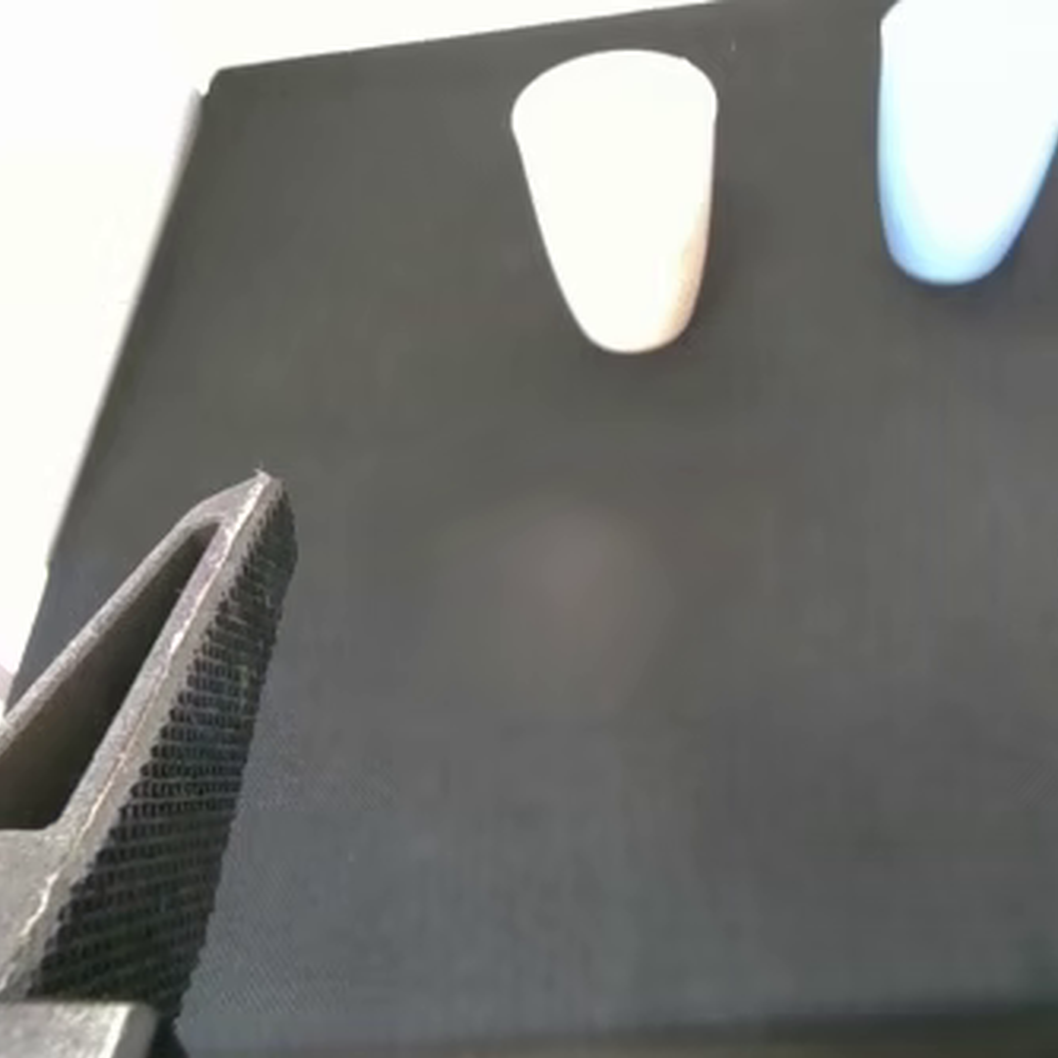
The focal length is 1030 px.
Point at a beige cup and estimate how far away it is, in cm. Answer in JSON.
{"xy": [612, 115], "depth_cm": 42.7}
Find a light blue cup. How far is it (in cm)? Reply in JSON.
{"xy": [986, 58], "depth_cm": 43.0}
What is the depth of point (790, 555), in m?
0.390
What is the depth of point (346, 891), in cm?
34.1
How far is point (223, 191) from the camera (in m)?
0.594
